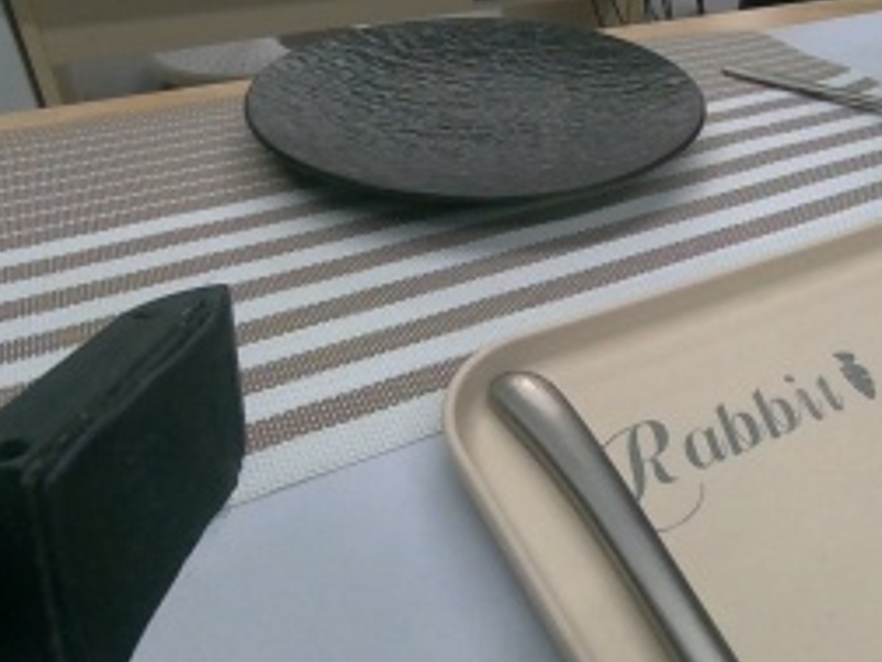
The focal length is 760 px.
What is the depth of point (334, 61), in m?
0.38
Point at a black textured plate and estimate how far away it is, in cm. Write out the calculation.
Pixel: (470, 110)
Edges: (246, 108), (701, 108)
Span in the image = 701 - 246 = 455 px
True span ≈ 19.8 cm
Depth = focal length · true span / span in the image = 760 · 19.8 / 455 = 33.1 cm
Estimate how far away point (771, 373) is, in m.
0.22
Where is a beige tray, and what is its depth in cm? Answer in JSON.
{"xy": [862, 590], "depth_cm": 16.6}
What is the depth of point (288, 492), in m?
0.19
